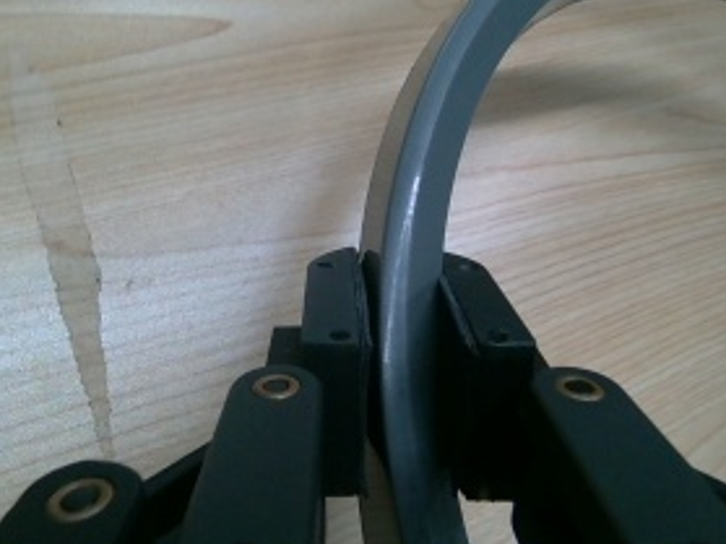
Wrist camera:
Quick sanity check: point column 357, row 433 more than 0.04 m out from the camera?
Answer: Yep.
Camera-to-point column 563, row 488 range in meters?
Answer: 0.062 m.
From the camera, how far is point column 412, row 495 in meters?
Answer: 0.082 m.
